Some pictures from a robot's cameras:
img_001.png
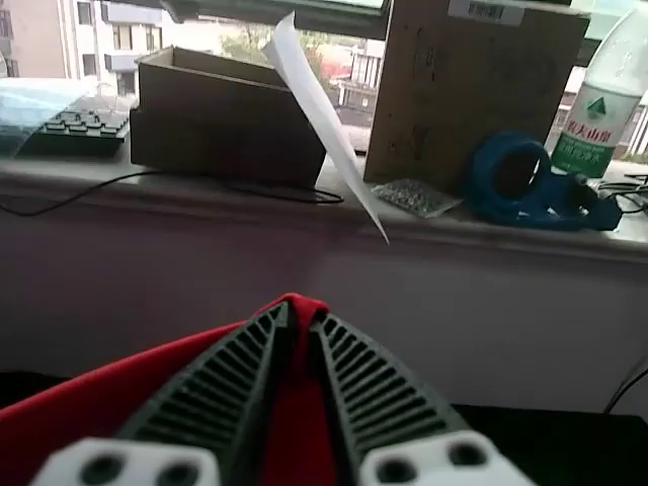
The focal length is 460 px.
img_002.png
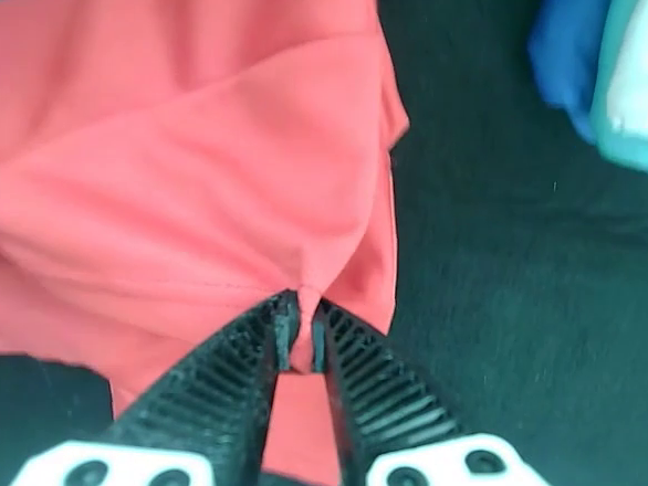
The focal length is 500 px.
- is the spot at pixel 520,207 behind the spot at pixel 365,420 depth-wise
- yes
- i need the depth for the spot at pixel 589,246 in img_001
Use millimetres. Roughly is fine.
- approx. 469 mm
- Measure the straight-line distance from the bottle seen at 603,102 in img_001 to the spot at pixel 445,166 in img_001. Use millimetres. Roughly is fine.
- approx. 179 mm
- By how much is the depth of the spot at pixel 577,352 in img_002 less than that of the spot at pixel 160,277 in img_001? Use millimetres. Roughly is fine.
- 246 mm
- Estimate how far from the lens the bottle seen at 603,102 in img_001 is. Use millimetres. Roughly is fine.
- approx. 486 mm
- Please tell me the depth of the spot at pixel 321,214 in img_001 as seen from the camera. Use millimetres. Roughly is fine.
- approx. 442 mm
